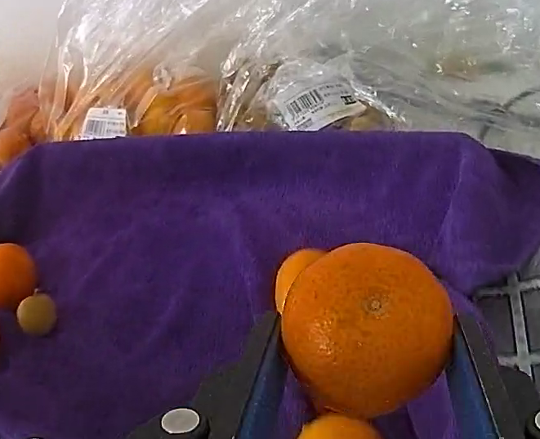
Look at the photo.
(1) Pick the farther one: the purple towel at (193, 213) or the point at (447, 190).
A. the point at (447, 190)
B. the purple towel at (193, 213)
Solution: B
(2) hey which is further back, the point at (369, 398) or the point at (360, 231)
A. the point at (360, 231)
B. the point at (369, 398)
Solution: A
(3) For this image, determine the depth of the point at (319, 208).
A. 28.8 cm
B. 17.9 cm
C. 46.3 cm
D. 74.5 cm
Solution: A
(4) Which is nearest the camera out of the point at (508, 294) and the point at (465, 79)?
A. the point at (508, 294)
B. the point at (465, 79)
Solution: A
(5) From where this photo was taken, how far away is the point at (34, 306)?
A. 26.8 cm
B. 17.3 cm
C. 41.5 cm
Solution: A
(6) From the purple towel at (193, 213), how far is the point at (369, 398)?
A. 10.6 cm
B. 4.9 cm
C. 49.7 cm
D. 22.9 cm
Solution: D
